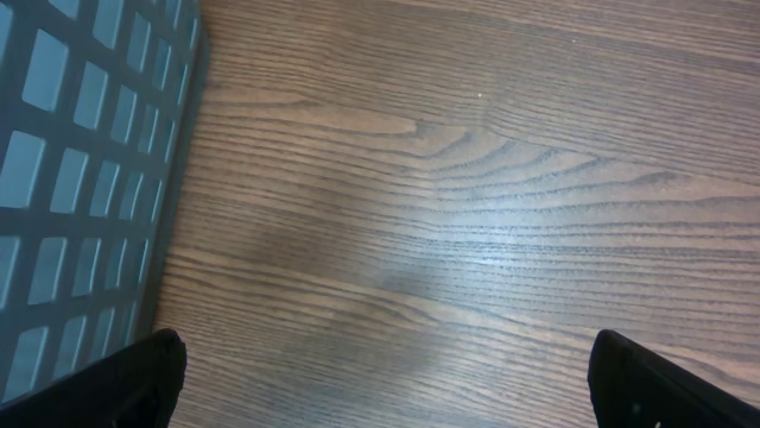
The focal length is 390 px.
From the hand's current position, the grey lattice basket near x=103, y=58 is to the left.
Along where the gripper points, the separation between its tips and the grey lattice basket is 0.104 m.
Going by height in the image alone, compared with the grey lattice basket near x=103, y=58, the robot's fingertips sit lower.
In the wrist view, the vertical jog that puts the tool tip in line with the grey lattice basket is 0.060 m up.
